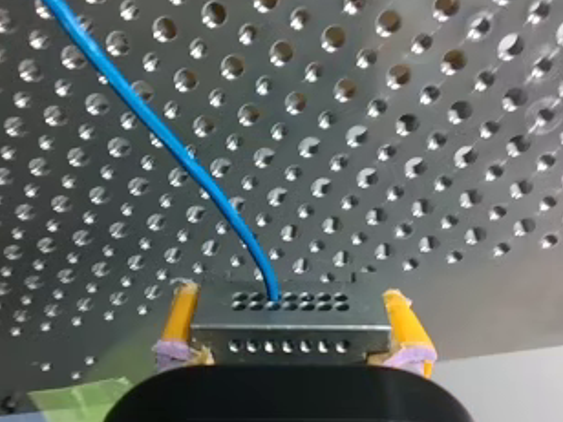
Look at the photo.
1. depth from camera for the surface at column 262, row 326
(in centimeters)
Approximately 10.9 centimeters.
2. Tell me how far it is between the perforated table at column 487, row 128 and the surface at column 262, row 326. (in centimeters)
Approximately 14.8 centimeters.
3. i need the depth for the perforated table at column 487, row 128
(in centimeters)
Approximately 21.7 centimeters.
